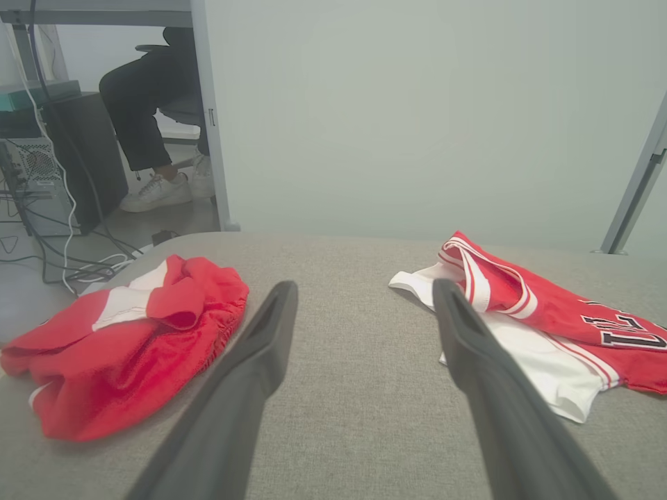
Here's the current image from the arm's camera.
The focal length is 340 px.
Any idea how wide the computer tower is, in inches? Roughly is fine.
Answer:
Probably around 17 in.
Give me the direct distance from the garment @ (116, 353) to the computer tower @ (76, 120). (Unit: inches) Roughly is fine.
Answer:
About 58 in apart.
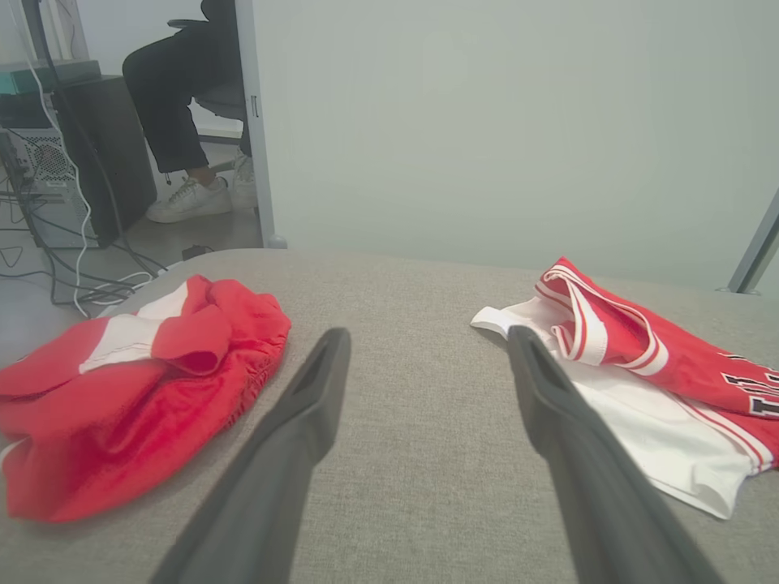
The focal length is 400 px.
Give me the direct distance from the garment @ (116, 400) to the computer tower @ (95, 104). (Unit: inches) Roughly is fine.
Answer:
About 58 in apart.
